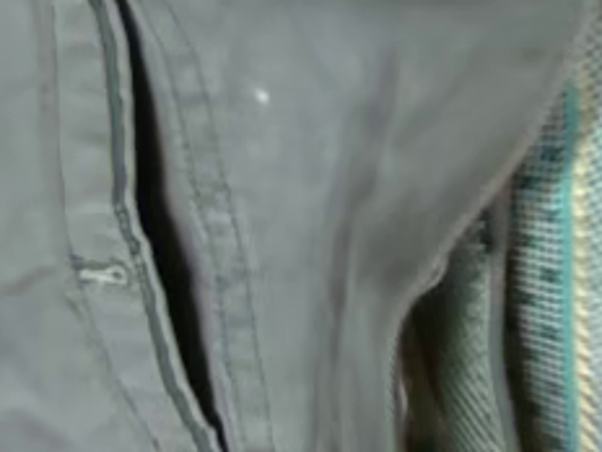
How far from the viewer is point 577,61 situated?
5.86 inches

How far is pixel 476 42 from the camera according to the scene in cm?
15.7

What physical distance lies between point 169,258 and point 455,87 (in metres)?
0.088

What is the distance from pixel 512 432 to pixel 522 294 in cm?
3.0

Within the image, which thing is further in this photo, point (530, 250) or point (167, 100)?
point (167, 100)

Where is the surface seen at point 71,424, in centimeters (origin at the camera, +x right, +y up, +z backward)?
(-6.6, -5.7, -24.7)

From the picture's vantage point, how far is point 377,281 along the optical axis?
0.178 metres

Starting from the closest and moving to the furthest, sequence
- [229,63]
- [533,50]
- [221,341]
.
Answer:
[533,50]
[229,63]
[221,341]

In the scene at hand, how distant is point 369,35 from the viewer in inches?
6.61

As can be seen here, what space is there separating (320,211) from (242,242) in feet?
0.079

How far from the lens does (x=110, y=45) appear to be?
20.6cm

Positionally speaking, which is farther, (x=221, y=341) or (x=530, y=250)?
(x=221, y=341)

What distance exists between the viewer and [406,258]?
0.562 feet

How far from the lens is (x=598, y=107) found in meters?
0.149

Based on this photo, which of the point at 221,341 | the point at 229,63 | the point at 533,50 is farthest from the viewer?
the point at 221,341

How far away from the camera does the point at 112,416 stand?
23.6 centimetres

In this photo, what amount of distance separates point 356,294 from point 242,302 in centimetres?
3.4

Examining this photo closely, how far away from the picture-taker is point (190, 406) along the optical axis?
0.721 ft

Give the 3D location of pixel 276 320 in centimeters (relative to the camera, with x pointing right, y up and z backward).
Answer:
(-0.6, -2.2, -19.9)

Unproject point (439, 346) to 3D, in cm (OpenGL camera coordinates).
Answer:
(2.9, -2.5, -17.8)

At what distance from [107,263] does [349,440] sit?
3.11 inches

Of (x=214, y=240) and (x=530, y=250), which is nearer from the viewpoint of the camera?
(x=530, y=250)

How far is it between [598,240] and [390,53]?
0.054m
